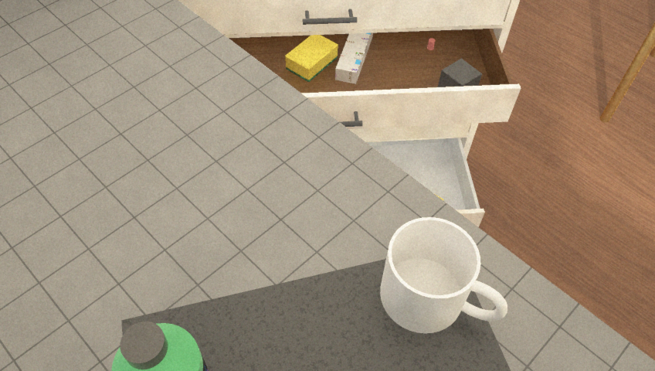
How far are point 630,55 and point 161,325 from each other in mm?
1932

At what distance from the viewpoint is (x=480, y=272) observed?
61.0 centimetres

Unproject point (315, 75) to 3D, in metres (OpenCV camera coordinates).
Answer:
(-0.026, -0.243, 1.298)

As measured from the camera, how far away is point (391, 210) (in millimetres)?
654

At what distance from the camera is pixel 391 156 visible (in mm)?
1634

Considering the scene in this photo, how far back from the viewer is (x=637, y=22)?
6.667ft

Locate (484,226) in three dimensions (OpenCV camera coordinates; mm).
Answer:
(408, 107, 1528)

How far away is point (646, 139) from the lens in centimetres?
171.7

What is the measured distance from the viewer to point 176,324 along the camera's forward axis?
57.0 cm

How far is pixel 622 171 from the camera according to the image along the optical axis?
164.4 cm

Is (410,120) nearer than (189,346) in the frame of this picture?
No

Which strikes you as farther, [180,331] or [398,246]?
[398,246]

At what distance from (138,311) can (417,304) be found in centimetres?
27.1

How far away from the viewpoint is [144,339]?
407 mm

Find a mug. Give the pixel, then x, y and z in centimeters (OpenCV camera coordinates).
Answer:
(434, 271), at (11.0, 8.8, 60.4)

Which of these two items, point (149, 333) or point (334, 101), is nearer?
point (149, 333)

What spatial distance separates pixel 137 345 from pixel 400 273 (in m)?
0.286

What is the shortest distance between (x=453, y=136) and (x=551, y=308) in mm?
972
